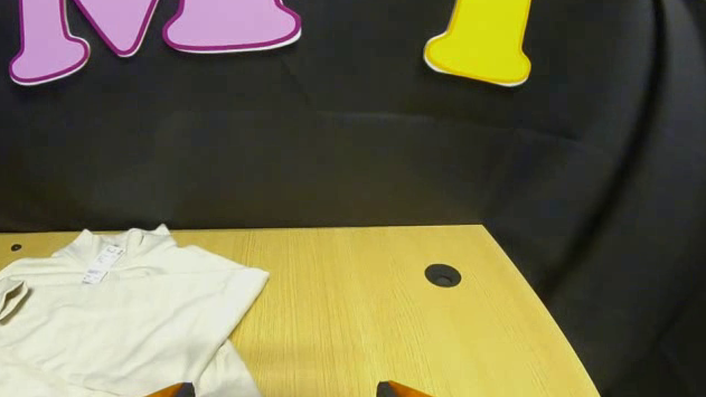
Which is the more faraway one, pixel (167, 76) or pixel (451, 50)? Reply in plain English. Between pixel (167, 76) and pixel (451, 50), the object deeper in the scene is pixel (451, 50).
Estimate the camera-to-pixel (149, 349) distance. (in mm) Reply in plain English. Pixel (149, 349) sits 309 mm from the camera.
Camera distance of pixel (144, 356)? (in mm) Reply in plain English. Pixel (144, 356) lies at roughly 300 mm from the camera.
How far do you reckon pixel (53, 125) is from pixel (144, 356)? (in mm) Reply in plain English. Pixel (53, 125) and pixel (144, 356) sit about 373 mm from each other.
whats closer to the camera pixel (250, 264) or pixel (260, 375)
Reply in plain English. Of pixel (250, 264) and pixel (260, 375), the lower depth value goes to pixel (260, 375).
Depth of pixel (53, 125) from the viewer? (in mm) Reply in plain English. Pixel (53, 125) appears at a camera distance of 357 mm.
